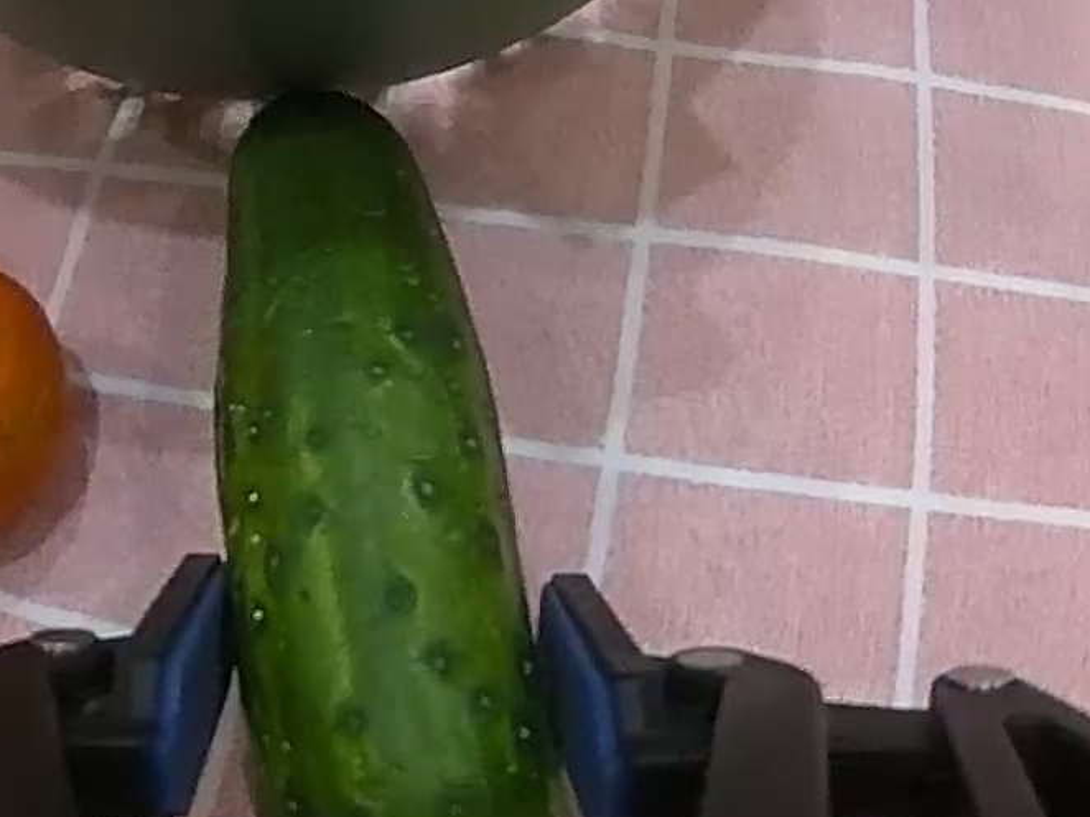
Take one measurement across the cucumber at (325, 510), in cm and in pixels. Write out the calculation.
Real size: about 3.2 cm
Opposite edges: (225, 527), (506, 482)
Apparent size = sqrt((506 - 225)^2 + (527 - 482)^2) = 285 px
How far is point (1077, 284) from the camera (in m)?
0.180
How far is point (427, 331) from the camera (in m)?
0.143
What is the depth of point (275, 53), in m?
0.173
